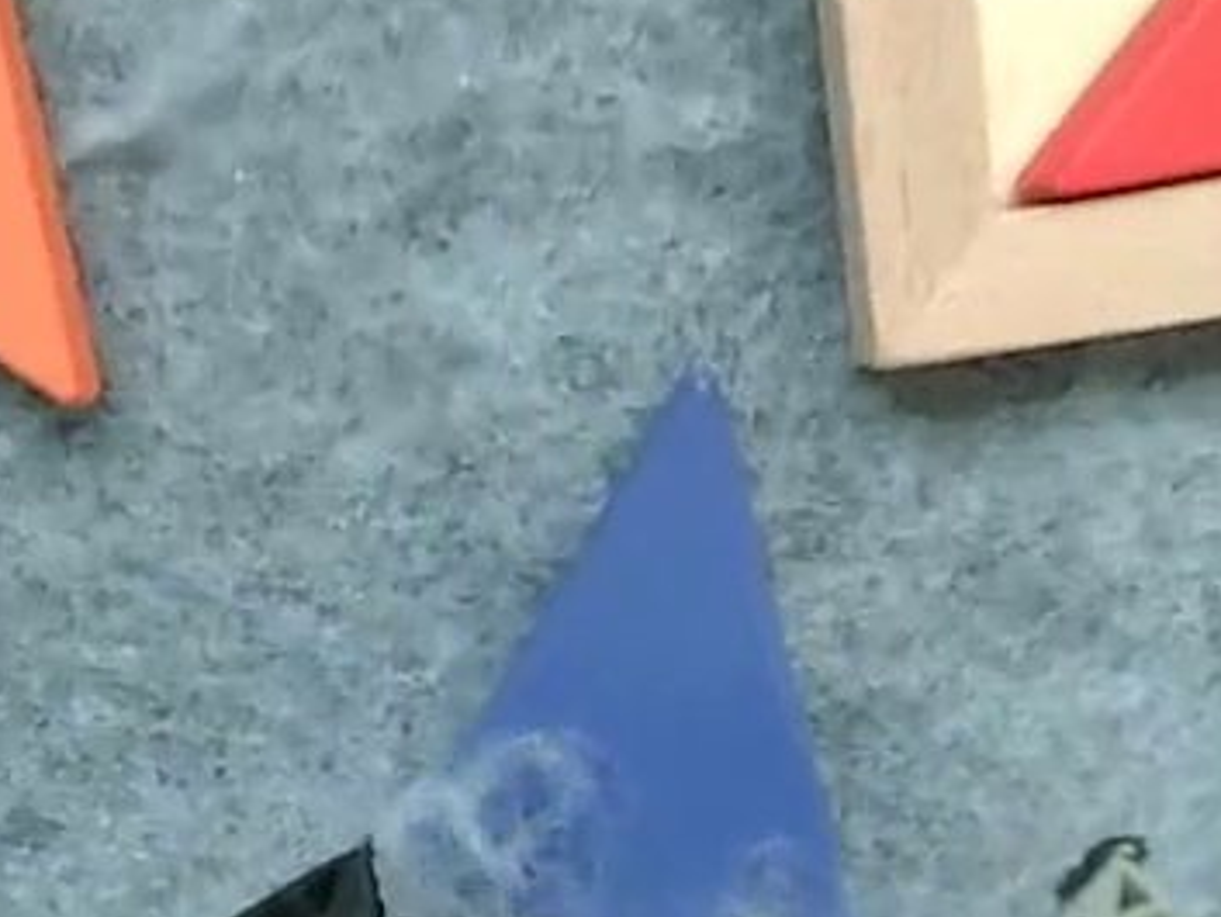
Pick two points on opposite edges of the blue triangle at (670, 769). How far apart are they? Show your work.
True span ≈ 2.9 cm
Endpoints: (479, 817), (807, 735)
Span in pixels = √((807 - 479)² + (817 - 735)²) = 338 px
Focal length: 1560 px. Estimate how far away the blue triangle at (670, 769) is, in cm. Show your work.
Distance from the camera = focal length × true span / span in pixels = 1560 × 2.9 / 338 = 13.4 cm
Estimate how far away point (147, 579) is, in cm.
13.3
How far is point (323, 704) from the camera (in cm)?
13.6
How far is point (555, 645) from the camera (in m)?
0.13
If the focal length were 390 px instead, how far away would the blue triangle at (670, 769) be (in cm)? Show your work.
Distance from the camera = focal length × true span / span in pixels = 390 × 2.9 / 338 = 3.3 cm
